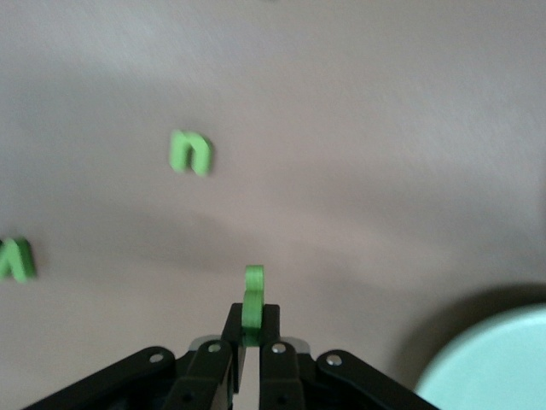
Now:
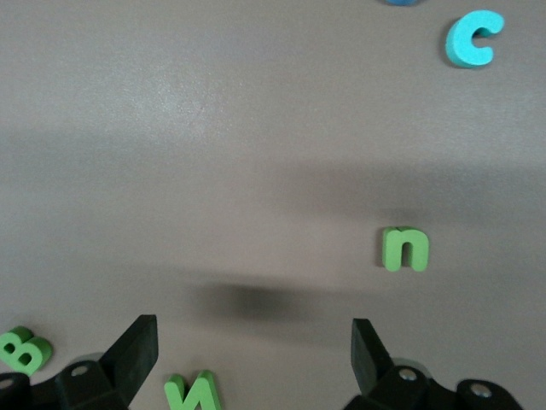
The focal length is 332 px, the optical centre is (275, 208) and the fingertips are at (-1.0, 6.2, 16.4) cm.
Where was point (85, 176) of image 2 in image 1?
out of view
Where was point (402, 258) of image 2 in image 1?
[187, 161]
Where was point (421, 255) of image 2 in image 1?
[200, 159]
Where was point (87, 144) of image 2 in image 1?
out of view
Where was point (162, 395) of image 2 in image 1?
out of view
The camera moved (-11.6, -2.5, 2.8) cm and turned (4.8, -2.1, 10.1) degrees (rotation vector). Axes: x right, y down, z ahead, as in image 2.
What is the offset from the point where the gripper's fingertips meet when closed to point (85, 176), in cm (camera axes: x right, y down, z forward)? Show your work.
Same point in image 1: out of view, so can't triangulate
Depth by eye ≈ 19.4 cm
Right of the camera = (x − centre x) × depth ÷ focal length = (85 − 275) × 19.4 ÷ 332 = -11.1 cm
Down from the camera = (y − centre y) × depth ÷ focal length = (176 − 208) × 19.4 ÷ 332 = -1.9 cm
From the fingertips = (right, down, depth) − fingertips = (-11.1, -1.9, 19.4) − (-1.0, 6.2, 16.4) = (-10.1, -8.1, 3.0) cm
If I closed now, would that point be between the fingertips? no
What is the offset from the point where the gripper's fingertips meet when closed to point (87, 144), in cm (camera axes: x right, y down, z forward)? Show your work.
Same point in image 1: out of view, so can't triangulate
Depth by eye ≈ 19.0 cm
Right of the camera = (x − centre x) × depth ÷ focal length = (87 − 275) × 19.0 ÷ 332 = -10.8 cm
Down from the camera = (y − centre y) × depth ÷ focal length = (144 − 208) × 19.0 ÷ 332 = -3.7 cm
From the fingertips = (right, down, depth) − fingertips = (-10.8, -3.7, 19.0) − (-1.0, 6.2, 16.4) = (-9.8, -9.9, 2.6) cm
If I closed now, would that point be between the fingertips? no
